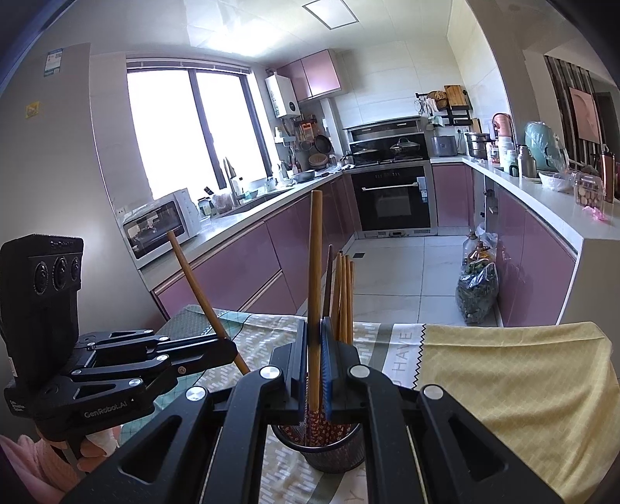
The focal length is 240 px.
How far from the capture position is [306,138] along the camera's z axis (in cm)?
258.8

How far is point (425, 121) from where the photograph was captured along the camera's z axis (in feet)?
6.730

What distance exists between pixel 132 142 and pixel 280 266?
1.232m

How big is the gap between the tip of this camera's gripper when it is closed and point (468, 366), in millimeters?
261

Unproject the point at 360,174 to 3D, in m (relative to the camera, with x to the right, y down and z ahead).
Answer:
(0.500, -0.946, 2.242)

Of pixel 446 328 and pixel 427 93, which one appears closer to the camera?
pixel 446 328

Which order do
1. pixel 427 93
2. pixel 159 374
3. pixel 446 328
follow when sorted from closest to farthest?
pixel 159 374 → pixel 446 328 → pixel 427 93

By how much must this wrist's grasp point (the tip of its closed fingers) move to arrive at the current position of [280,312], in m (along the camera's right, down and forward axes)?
(-0.185, 0.226, 1.272)

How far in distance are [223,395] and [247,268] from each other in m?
1.133

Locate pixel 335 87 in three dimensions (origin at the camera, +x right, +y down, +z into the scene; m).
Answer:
(0.270, -2.003, 2.076)

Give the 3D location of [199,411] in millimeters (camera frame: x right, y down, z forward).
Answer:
(-34, 44, 57)

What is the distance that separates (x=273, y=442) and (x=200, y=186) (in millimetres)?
1838

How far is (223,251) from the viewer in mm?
1024

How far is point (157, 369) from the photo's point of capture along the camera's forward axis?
101 mm

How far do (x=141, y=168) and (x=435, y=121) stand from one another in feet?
9.012

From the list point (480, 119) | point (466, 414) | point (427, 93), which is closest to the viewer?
point (466, 414)

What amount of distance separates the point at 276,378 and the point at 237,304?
1.082 meters

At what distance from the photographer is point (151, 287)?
0.719m

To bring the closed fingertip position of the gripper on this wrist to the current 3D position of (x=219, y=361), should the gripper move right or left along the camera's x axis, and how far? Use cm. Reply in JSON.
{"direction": "left", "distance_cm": 6.0}

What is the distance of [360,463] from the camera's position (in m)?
0.190

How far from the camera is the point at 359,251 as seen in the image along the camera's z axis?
2367 mm

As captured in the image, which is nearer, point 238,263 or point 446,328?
point 446,328

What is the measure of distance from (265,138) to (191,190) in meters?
1.138

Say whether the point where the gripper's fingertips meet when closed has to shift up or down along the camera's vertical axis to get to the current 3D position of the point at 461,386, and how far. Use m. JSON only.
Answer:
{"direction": "down", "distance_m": 0.114}

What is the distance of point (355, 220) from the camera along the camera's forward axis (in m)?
2.529

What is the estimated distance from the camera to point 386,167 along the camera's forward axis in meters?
2.095
